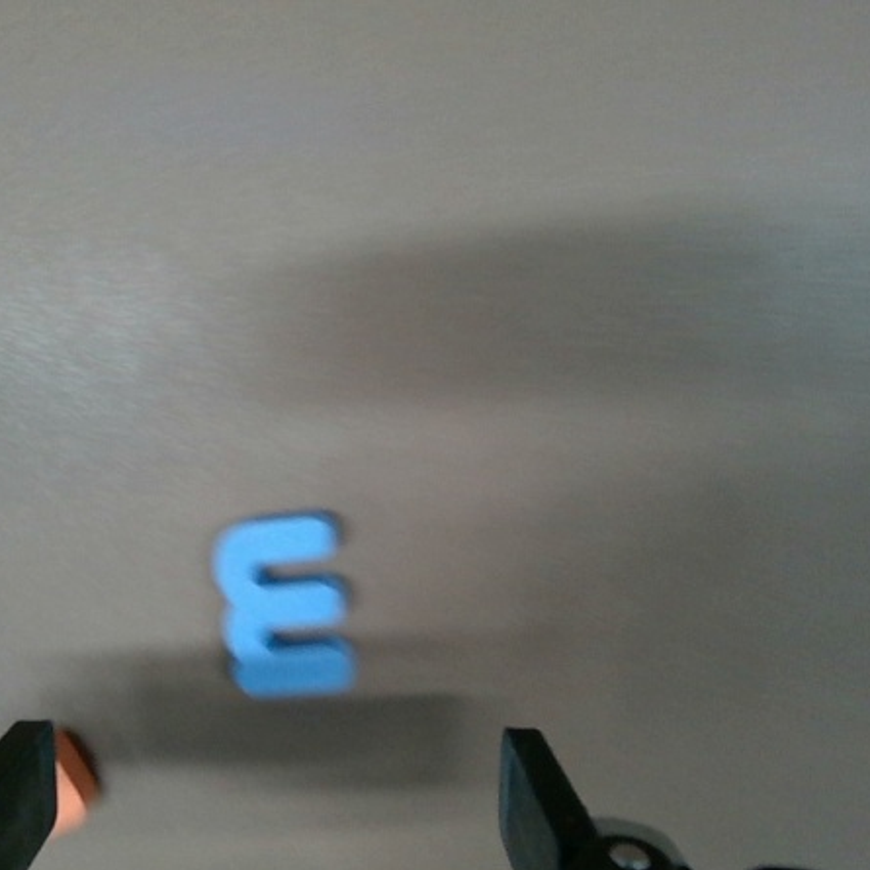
Input: Find the distance between the small blue letter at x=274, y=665 and the camera. [centimeters] Tell me briefly.
Output: Maybe 16.2 centimeters.
Input: Is my end effector aligned on the small blue letter inside 1 centimeter?
Output: nope
